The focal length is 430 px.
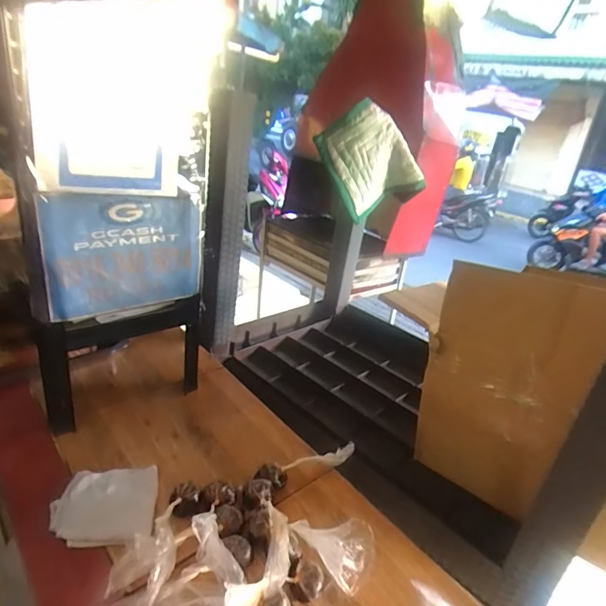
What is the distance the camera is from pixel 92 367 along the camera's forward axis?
104.2 centimetres

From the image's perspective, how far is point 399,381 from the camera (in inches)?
50.75

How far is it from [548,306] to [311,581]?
0.570m

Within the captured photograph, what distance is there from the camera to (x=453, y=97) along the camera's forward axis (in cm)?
163.9

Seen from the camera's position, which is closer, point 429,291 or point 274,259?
point 429,291

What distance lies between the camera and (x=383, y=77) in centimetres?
176.7

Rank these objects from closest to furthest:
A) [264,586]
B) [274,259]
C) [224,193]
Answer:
[264,586] < [224,193] < [274,259]

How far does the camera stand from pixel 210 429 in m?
0.898

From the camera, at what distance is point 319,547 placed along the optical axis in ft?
2.046

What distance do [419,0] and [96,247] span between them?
1.465 metres

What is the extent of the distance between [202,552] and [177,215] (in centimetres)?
54.0

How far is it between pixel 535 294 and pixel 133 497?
0.761 metres

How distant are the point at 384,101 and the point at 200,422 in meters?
1.550

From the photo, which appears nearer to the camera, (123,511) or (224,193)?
(123,511)

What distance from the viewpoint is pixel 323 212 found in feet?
7.120

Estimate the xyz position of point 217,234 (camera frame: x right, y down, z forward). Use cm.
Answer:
(-20.6, -16.6, 104.3)

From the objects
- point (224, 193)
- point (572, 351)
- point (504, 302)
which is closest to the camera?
point (572, 351)

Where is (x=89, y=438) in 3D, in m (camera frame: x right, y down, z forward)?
(-0.407, 0.257, 0.824)

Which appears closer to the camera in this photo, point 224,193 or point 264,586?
point 264,586

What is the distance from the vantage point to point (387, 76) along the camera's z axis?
5.777 feet

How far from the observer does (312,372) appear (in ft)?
4.025

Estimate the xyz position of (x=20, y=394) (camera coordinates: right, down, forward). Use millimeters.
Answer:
(-591, 191, 906)

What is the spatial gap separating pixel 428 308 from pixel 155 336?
2.243 feet
